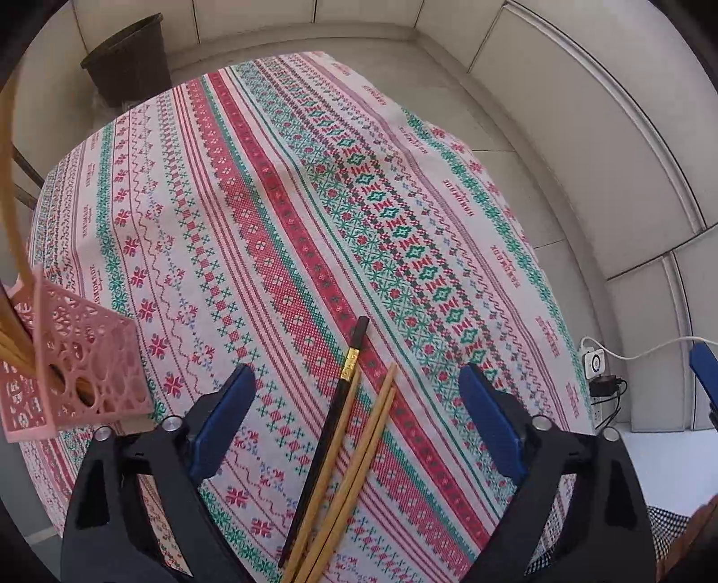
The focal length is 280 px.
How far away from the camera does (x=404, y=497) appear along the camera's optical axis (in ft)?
0.48

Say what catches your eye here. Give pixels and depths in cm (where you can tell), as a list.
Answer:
- pink lattice plastic holder [85, 359]
- patterned tablecloth [278, 215]: 18.8 cm

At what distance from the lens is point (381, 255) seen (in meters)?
0.19

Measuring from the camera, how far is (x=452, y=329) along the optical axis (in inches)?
7.21

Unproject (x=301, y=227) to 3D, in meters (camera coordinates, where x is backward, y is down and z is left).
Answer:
(-0.188, -0.046, 0.040)

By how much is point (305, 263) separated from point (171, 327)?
0.10 m

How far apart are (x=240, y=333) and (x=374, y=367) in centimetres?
8.7

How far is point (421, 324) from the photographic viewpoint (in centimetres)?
18.2

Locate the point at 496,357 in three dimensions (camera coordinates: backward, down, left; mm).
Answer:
(-183, 48, -103)

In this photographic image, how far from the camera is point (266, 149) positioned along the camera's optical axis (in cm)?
19.4

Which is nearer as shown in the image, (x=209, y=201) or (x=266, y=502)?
(x=266, y=502)

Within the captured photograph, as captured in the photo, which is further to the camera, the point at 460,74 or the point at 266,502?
the point at 460,74

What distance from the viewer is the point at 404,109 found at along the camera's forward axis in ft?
0.77

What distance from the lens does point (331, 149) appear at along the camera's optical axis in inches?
7.82

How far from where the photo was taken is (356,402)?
0.528 ft

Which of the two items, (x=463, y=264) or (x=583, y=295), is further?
(x=583, y=295)

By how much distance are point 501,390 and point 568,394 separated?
3.28 inches

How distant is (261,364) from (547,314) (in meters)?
0.23
